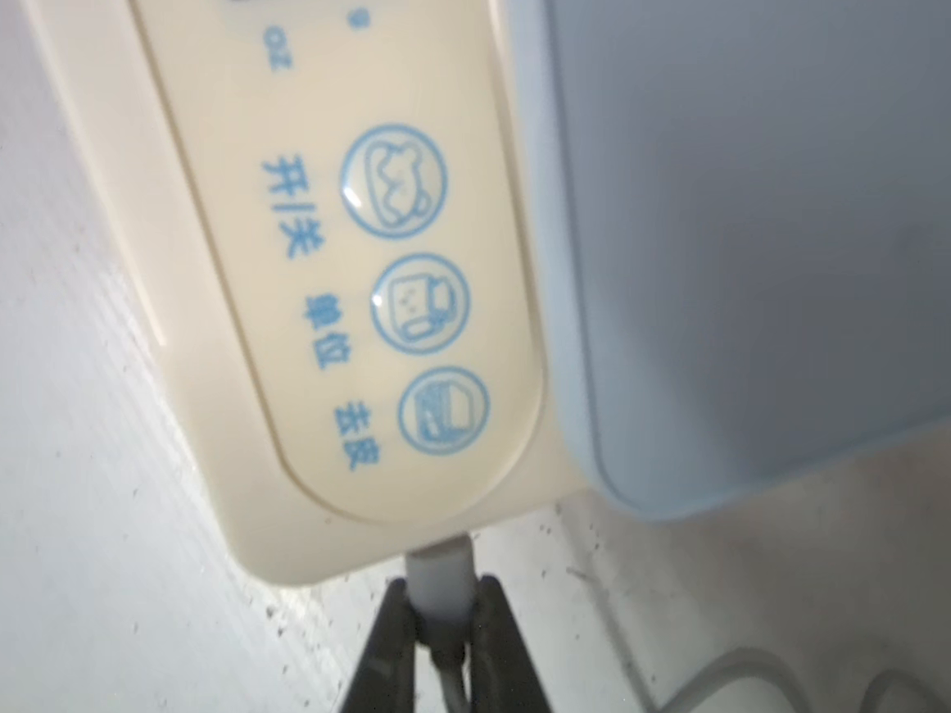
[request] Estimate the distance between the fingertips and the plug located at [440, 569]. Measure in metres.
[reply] 0.020 m
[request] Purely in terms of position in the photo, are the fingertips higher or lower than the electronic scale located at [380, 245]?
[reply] Lower
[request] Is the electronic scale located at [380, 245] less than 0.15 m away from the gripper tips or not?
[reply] Yep
